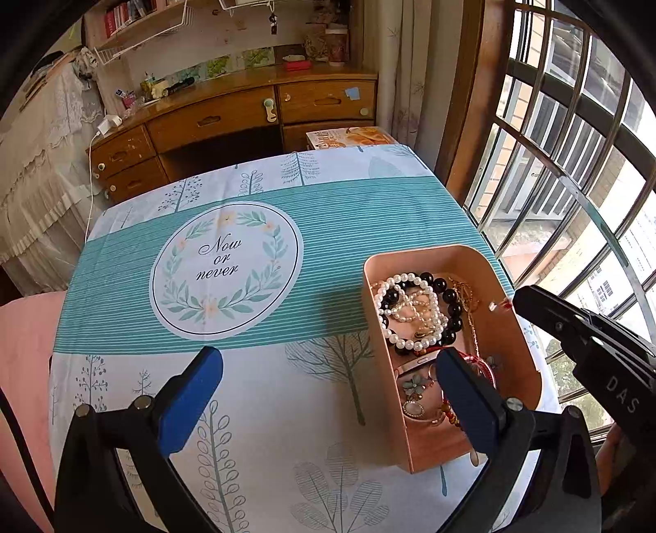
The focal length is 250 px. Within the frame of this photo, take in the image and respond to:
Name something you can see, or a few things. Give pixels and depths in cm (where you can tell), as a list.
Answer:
- wooden desk (230, 117): 69.2 cm
- round wreath emblem (226, 271): 27.1 cm
- barred window (574, 164)
- white pearl bracelet (404, 277)
- peach rectangular plastic tray (509, 340): 18.3 cm
- bench (312, 410): 18.9 cm

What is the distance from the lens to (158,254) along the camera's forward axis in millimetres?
292

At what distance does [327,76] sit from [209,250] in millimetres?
719

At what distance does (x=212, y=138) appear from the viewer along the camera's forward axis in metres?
0.790

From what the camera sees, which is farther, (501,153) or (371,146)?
(501,153)

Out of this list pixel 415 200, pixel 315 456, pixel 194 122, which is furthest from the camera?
pixel 194 122

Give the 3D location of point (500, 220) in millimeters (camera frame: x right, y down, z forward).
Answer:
(912, -303, 1070)

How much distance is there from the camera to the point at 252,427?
0.591ft

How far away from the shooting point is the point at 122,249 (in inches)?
12.02

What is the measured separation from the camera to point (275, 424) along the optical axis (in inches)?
7.18

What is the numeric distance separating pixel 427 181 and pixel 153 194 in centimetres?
49.1

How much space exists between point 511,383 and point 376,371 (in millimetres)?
134

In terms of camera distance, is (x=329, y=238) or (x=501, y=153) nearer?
(x=329, y=238)

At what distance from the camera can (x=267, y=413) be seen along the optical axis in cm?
18.7

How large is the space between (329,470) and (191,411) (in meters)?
0.143

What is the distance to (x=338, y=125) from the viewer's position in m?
0.785

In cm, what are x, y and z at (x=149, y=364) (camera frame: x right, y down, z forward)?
(-18.8, 9.2, 20.8)

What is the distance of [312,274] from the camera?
0.265 m
